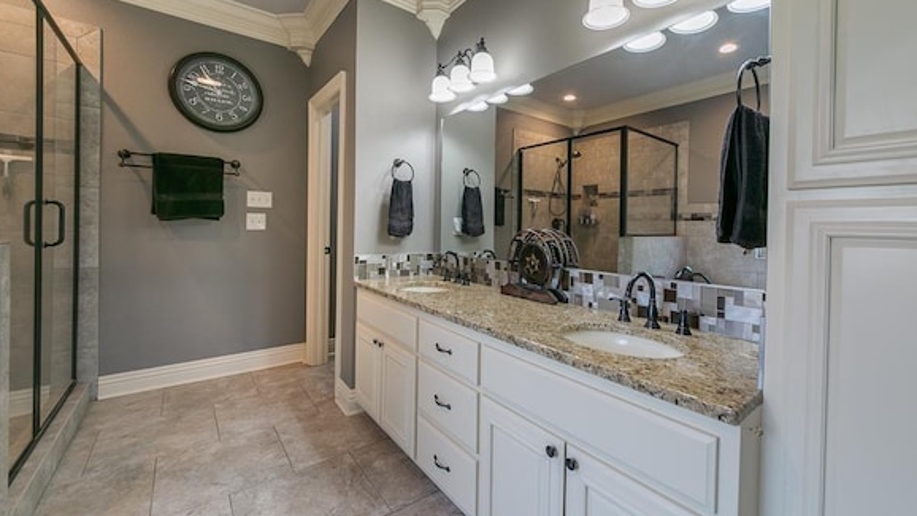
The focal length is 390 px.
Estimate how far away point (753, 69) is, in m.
0.981
